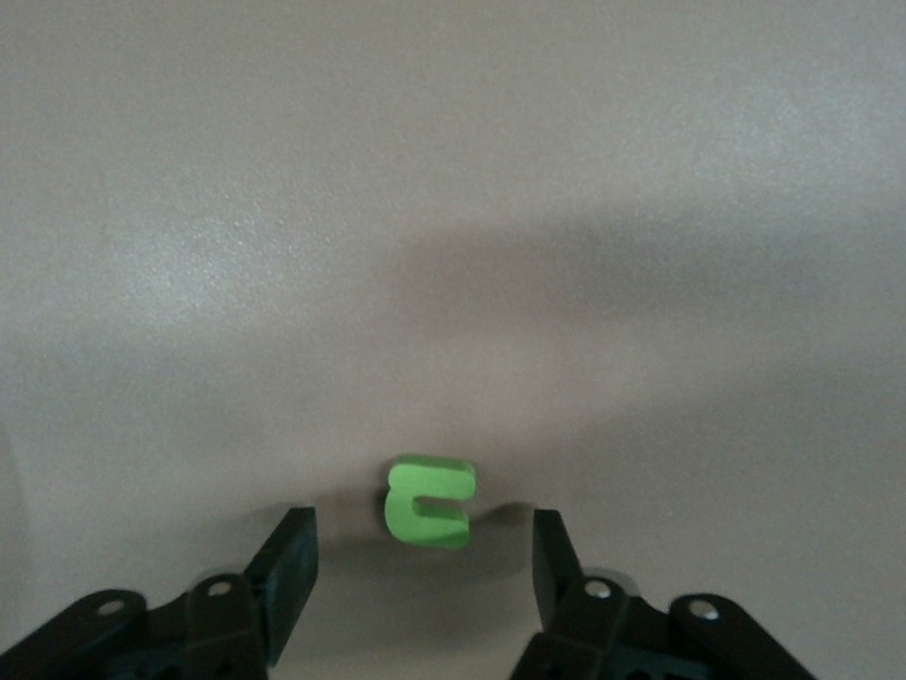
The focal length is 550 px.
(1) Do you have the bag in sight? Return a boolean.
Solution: False
